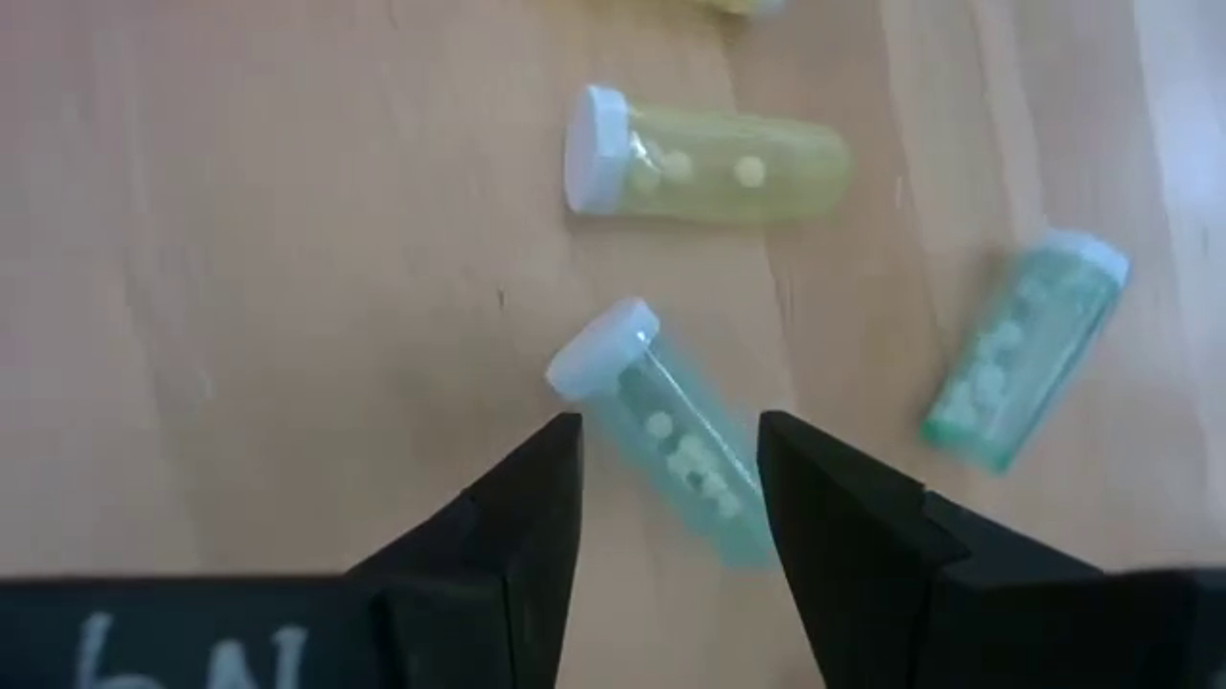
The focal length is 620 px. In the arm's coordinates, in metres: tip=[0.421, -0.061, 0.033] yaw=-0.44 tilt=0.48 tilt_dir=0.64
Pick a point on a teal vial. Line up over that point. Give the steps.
Teal vial: at (669, 439)
Spot straight below the gripper: (641, 439)
Gap right in the picture: about 0.006 m
Gap up in the picture: about 0.001 m
Picture right, in the arm's axes = (cos(yaw), sin(yaw)) = (cos(-0.44), sin(-0.44)) = (0.905, -0.426)
Picture up, in the arm's axes = (-sin(yaw), cos(yaw)) = (0.426, 0.905)
Move = gap right * picture right + gap up * picture up = 0.006 * (0.905, -0.426) + 0.001 * (0.426, 0.905) = (0.006, -0.002) m
Goal = tip + move = (0.421, -0.061) + (0.006, -0.002) = (0.427, -0.063) m
Distance to move = sqrt(0.006^2 + (-0.002)^2) = 0.006 m
Lined up to begin with (within 0.02 m)? 0.006 < 0.02, so yes
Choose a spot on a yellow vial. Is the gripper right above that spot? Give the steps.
Yellow vial: at (707, 161)
Spot straight below the gripper: (641, 439)
Gap right in the picture: about 0.015 m
Gap up in the picture: about 0.060 m
Picture right, in the arm's axes = (cos(yaw), sin(yaw)) = (cos(-0.44), sin(-0.44)) = (0.905, -0.426)
Picture up, in the arm's axes = (-sin(yaw), cos(yaw)) = (0.426, 0.905)
Move = gap right * picture right + gap up * picture up = 0.015 * (0.905, -0.426) + 0.060 * (0.426, 0.905) = (0.039, 0.048) m
Goal = tip + move = (0.421, -0.061) + (0.039, 0.048) = (0.460, -0.013) m
Distance to move = sqrt(0.039^2 + 0.048^2) = 0.062 m
Lined up (within 0.02 m)? 0.062 >= 0.02, so no
